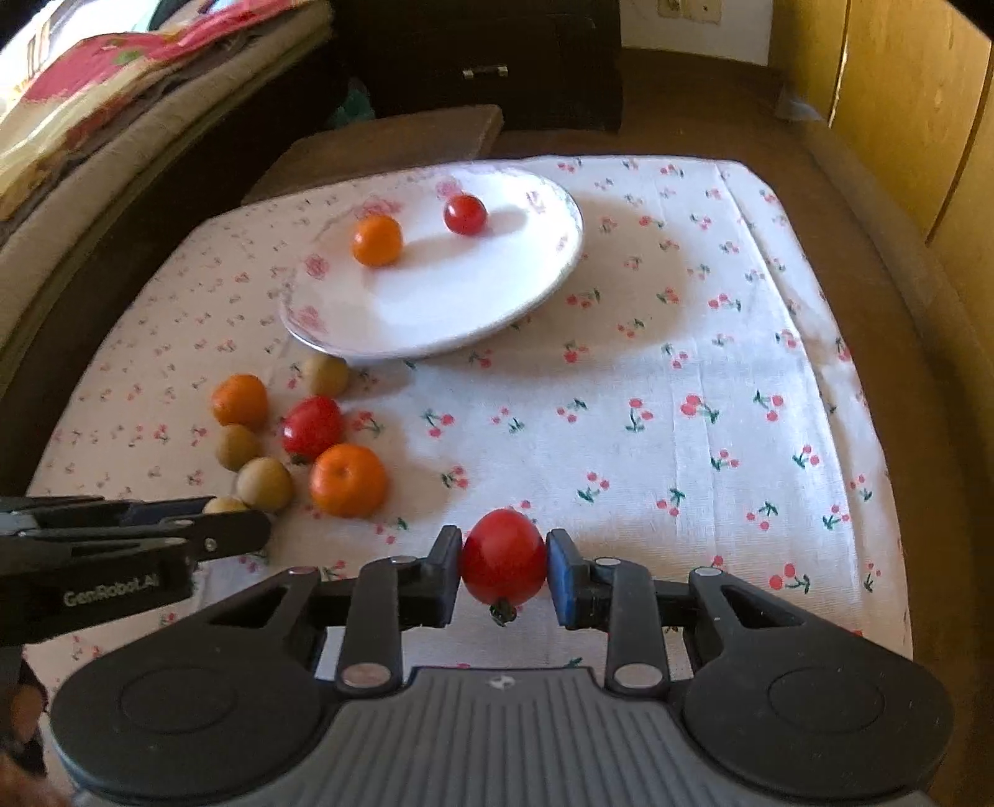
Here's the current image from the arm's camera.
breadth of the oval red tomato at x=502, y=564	3 centimetres
